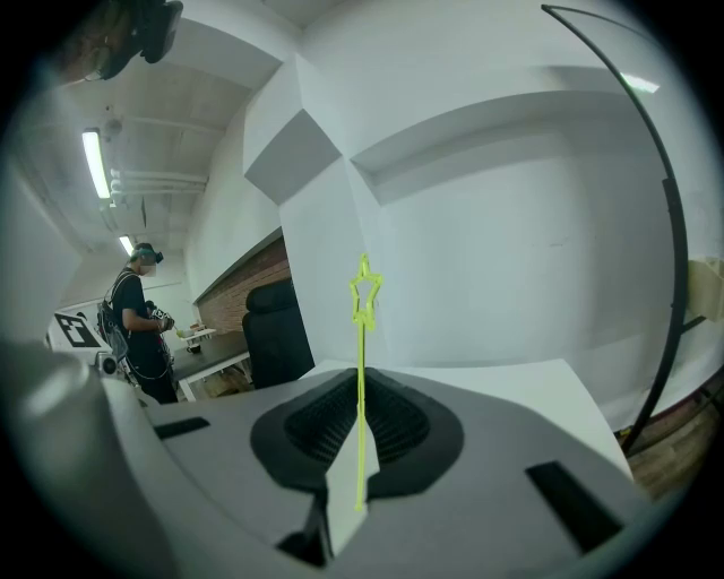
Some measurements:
Could you estimate how far the spot at pixel x=274, y=253 is from the camera?
Answer:
roughly 110.0 centimetres
Could you estimate how far the spot at pixel x=371, y=256 is from the camera?
Answer:
roughly 52.7 centimetres
Could you estimate how far the spot at pixel x=304, y=347 is from the camera?
Answer:
roughly 83.3 centimetres
Could you estimate how far the spot at pixel x=445, y=210 is from the camera?
Answer:
roughly 52.7 centimetres
Could you estimate how far the spot at pixel x=258, y=260 is from the camera?
Answer:
roughly 123.7 centimetres
